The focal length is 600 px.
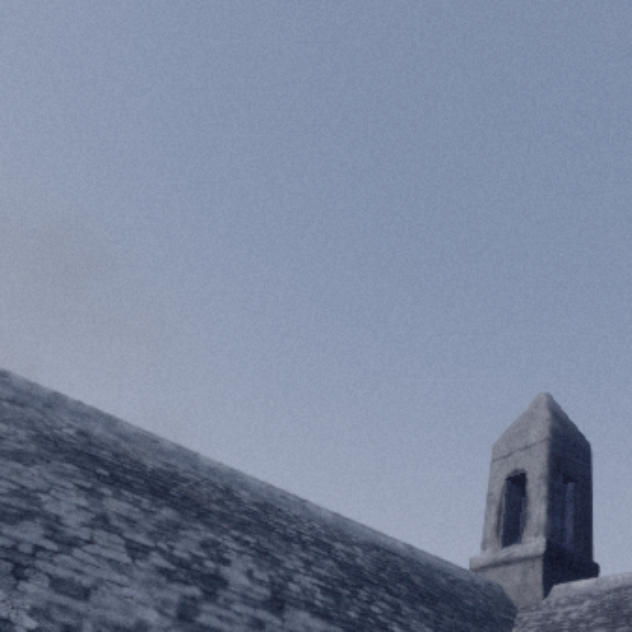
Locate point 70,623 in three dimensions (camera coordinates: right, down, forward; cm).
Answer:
(-172, 225, 494)

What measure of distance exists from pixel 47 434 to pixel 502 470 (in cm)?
797

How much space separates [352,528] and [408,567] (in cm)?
99

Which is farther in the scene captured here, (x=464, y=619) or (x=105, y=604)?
(x=464, y=619)

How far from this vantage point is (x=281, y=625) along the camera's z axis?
6.08 meters

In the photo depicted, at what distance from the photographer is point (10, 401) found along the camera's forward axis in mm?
7768

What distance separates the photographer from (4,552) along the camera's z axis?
5342mm

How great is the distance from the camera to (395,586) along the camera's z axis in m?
8.03

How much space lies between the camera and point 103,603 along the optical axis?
5292mm

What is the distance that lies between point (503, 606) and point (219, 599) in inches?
205

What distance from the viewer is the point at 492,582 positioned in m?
9.75

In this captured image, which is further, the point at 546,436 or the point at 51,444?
the point at 546,436

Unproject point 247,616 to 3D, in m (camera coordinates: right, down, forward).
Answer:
(-0.55, 2.80, 5.98)

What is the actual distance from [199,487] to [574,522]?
6574 millimetres

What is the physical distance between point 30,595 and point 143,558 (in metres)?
1.20

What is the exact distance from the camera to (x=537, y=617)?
330 inches

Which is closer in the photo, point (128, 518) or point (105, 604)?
point (105, 604)

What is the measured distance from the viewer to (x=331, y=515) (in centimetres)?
907

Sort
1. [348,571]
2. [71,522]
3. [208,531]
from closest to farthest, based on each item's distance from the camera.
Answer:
[71,522] → [208,531] → [348,571]

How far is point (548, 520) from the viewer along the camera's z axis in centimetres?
986

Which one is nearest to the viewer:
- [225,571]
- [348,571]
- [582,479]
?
[225,571]

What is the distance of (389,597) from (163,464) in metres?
3.30

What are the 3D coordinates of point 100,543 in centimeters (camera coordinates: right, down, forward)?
(-186, 205, 601)
